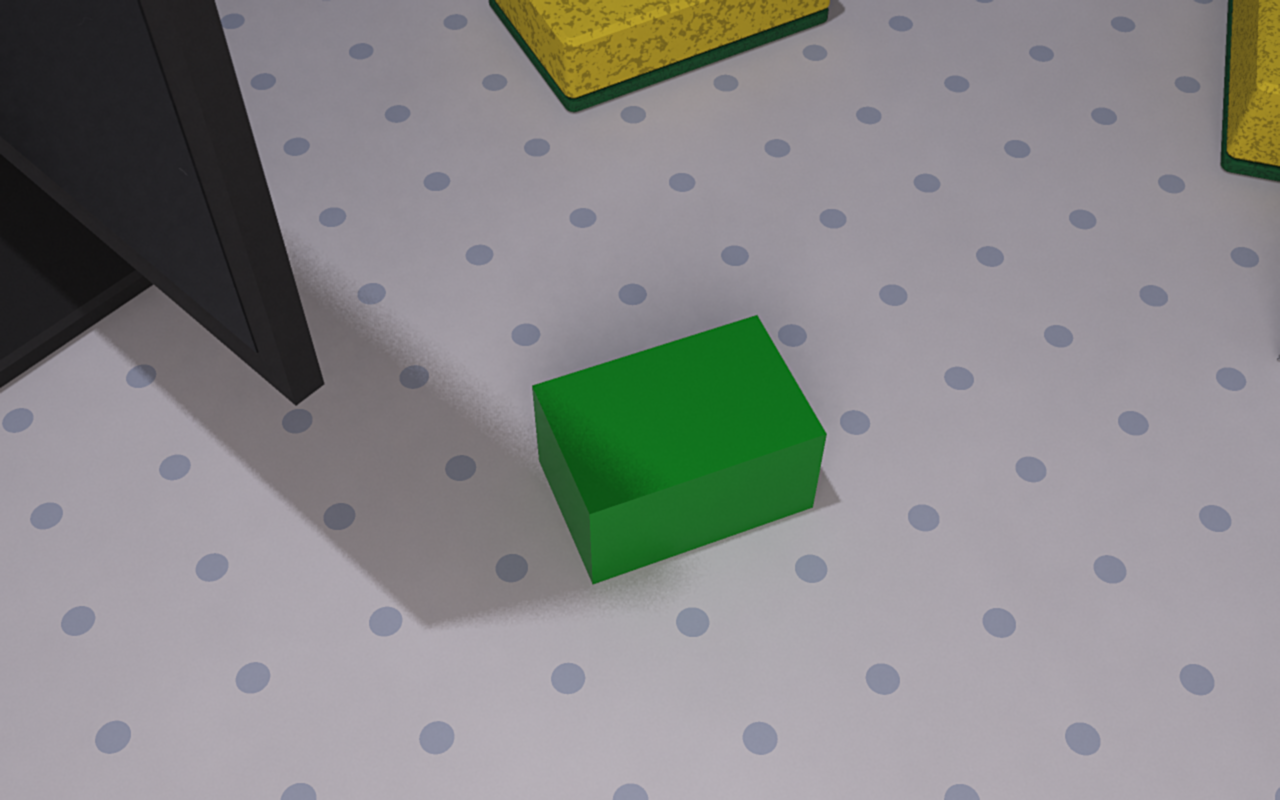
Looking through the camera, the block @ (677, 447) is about 388 millimetres away.
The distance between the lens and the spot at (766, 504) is 408 millimetres.
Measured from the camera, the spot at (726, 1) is 514 millimetres away.
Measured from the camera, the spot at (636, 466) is 384 millimetres away.
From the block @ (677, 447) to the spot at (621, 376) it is 28 millimetres.
